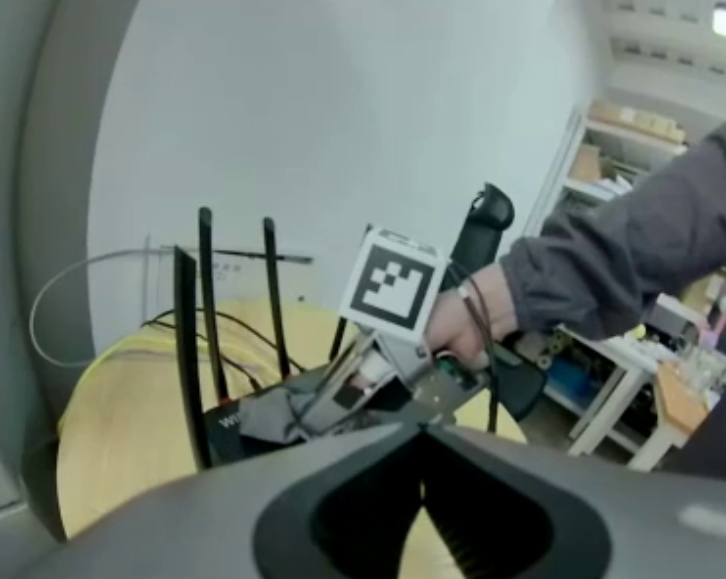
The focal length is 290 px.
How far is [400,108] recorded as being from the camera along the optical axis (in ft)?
1.927

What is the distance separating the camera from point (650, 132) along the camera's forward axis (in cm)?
106.7

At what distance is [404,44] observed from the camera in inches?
20.04

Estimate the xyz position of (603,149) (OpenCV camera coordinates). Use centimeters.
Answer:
(165.9, -101.7, 154.6)

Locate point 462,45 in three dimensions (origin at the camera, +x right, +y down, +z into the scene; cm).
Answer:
(22.7, -61.9, 59.0)

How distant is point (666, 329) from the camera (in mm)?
1331

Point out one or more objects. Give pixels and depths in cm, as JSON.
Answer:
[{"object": "router", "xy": [226, 431], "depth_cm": 24.6}]

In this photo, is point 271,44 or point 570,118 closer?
point 271,44

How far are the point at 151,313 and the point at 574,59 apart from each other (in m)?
2.168

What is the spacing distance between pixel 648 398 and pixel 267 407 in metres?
2.515

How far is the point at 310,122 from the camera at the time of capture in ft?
1.632

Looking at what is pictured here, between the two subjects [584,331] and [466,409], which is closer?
[584,331]

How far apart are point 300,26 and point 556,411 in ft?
7.655

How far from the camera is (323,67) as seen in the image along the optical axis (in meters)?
0.457

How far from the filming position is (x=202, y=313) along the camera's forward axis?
464mm

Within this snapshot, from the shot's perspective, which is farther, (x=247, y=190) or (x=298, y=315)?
(x=298, y=315)

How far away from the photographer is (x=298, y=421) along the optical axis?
10.14 inches

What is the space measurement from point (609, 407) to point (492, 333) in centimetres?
141.2
